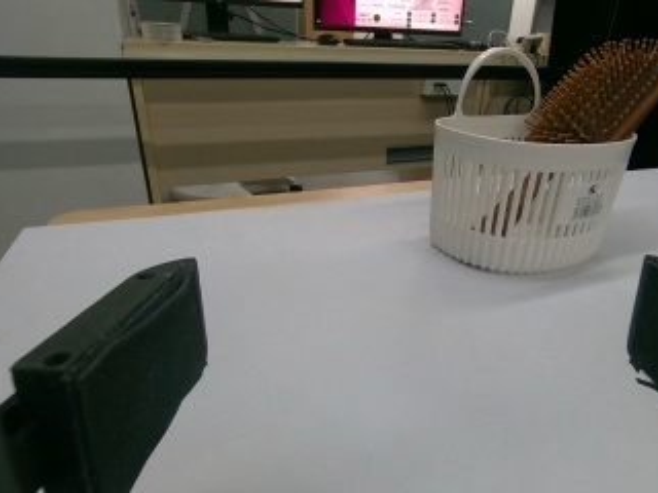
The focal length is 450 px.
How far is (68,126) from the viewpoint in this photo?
125.6 centimetres

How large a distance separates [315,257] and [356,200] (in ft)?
0.467

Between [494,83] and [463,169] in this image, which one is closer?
[463,169]

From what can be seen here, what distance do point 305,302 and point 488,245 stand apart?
141 mm

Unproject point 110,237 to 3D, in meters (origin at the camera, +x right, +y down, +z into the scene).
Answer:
(-0.182, -0.008, 0.391)

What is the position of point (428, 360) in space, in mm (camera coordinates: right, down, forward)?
(55, 63, 242)

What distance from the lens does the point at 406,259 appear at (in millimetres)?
351

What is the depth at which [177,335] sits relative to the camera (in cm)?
8.2

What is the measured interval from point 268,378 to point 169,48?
1228 millimetres

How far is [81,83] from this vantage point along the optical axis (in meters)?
1.225

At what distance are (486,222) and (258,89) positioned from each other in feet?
3.958

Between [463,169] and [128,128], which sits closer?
[463,169]

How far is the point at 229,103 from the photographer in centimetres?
137.6

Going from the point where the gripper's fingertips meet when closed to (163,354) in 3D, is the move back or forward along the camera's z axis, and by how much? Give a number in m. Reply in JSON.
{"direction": "back", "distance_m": 0.035}

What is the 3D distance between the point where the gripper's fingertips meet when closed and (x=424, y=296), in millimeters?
196

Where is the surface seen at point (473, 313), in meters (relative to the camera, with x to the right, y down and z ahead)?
(0.094, 0.043, 0.283)

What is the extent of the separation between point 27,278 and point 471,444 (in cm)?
31.0

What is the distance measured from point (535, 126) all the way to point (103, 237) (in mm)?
380

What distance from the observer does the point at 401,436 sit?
0.196 metres

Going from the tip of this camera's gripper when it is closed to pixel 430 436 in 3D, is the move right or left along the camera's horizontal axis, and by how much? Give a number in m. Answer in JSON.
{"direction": "right", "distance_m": 0.026}

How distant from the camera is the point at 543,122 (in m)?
0.364

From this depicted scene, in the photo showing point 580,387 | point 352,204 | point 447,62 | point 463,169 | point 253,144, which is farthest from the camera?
point 253,144

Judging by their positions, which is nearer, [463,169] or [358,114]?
[463,169]

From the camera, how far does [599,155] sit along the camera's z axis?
0.286m

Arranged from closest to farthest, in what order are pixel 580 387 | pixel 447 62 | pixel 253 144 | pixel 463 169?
pixel 580 387 < pixel 463 169 < pixel 447 62 < pixel 253 144

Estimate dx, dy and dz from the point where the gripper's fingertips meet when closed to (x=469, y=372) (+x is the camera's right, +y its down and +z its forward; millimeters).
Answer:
(56, 60, 120)

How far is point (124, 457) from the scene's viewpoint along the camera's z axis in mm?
67
